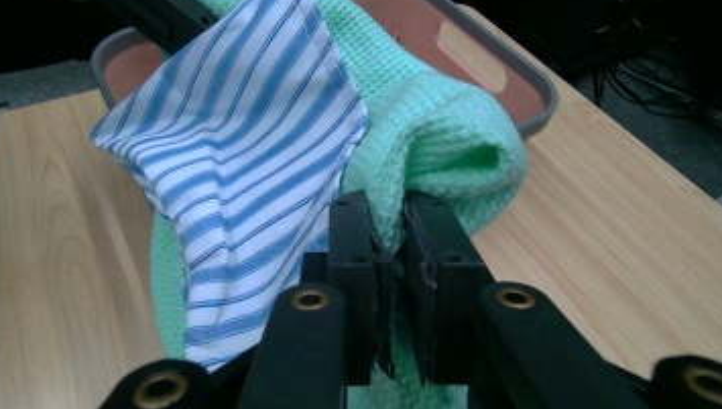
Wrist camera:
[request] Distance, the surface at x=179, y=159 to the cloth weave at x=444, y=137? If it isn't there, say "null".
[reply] Around 84 mm.
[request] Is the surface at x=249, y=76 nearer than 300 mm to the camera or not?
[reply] Yep.
